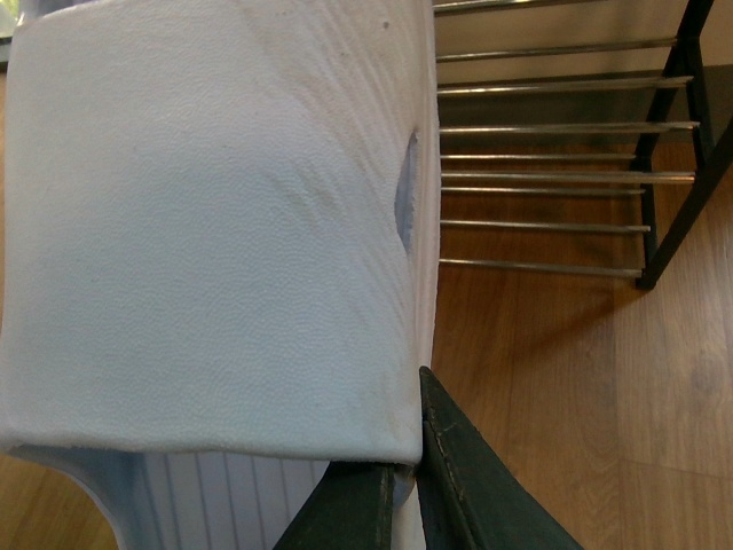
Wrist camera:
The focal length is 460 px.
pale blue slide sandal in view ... Yes
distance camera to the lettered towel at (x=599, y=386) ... No lettered towel visible
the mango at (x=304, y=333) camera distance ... No mango in this image
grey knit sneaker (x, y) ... Grey knit sneaker not visible
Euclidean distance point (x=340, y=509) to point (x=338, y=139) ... 0.05 m
